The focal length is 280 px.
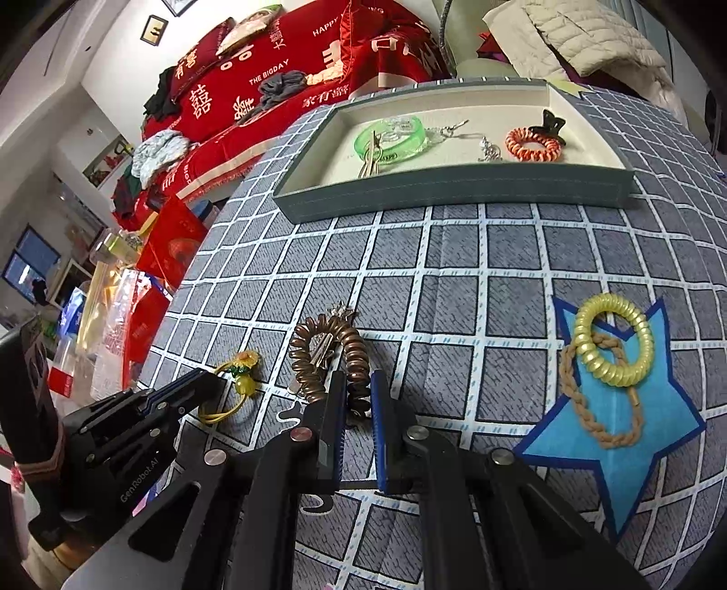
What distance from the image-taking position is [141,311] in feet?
1.081

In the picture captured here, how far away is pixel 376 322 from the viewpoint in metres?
0.161

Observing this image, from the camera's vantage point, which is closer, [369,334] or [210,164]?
[369,334]

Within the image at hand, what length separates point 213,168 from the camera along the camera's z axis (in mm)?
1204

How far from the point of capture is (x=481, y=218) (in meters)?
0.169

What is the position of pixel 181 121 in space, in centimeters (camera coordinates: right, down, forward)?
(-138.2, -149.6, 150.3)

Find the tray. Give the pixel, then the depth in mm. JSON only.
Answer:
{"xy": [455, 191], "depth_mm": 172}

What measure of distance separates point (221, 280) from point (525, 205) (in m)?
0.268

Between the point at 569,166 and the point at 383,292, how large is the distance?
0.151 m

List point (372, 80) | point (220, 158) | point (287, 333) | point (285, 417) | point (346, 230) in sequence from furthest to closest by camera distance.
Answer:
point (220, 158) → point (372, 80) → point (346, 230) → point (287, 333) → point (285, 417)

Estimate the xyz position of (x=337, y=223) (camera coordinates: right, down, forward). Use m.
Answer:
(-0.015, -0.070, 0.220)

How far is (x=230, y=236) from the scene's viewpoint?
0.285m

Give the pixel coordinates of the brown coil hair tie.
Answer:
(327, 359)

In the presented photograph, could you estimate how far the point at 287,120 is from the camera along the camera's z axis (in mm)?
940

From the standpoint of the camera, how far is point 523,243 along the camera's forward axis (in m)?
0.147

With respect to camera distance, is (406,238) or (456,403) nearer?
(456,403)

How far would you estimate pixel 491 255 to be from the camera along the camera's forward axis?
153mm

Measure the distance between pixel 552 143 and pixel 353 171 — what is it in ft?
0.635

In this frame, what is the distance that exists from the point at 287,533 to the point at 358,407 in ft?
0.245
